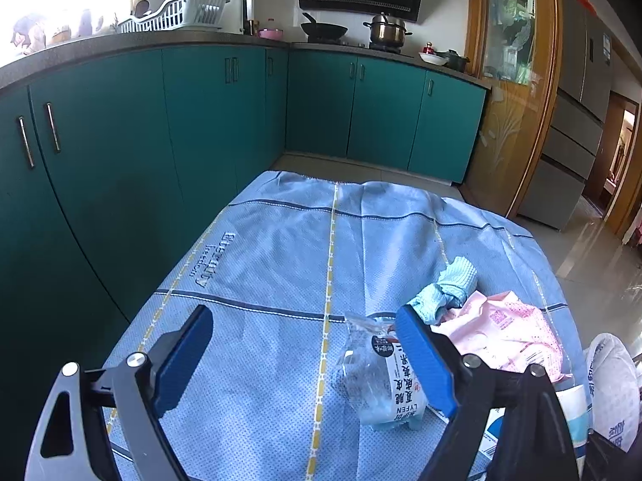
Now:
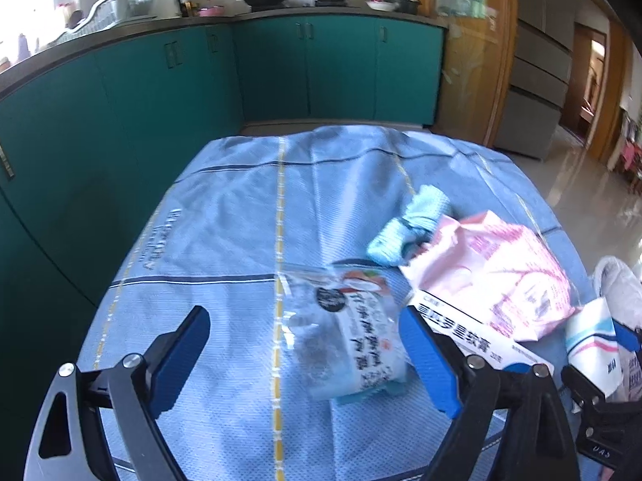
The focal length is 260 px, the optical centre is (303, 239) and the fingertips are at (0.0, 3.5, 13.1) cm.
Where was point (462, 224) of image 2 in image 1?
[488, 300]
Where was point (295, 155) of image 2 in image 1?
[347, 205]
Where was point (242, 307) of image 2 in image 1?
[291, 339]
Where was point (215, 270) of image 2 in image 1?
[268, 301]
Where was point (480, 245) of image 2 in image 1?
[499, 318]
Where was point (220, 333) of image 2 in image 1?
[269, 359]
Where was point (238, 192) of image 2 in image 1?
[292, 230]
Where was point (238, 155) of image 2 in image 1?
[294, 194]
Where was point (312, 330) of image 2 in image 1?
[356, 368]
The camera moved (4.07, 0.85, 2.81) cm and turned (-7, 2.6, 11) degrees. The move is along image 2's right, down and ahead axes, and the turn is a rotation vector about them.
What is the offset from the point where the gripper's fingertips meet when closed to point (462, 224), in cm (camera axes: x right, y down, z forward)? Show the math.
Same point in image 1: (488, 300)
Lens distortion: too large to triangulate
Depth by eye ≈ 13.7 cm
Right of the camera ≈ 9.8 cm
Down from the camera ≈ -0.9 cm
Offset = (right, down, depth) − fingertips = (9.8, -0.9, 13.7) − (0.0, 3.5, 13.1) = (9.8, -4.4, 0.6) cm
Is that point where the fingertips would close? no
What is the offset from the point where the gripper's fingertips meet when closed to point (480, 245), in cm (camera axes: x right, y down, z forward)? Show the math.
Same point in image 1: (499, 318)
Lens distortion: too large to triangulate
Depth by eye ≈ 13.7 cm
Right of the camera ≈ 11.3 cm
Down from the camera ≈ 0.4 cm
Offset = (right, down, depth) − fingertips = (11.3, 0.4, 13.7) − (0.0, 3.5, 13.1) = (11.3, -3.1, 0.6) cm
Is that point where the fingertips would close? no
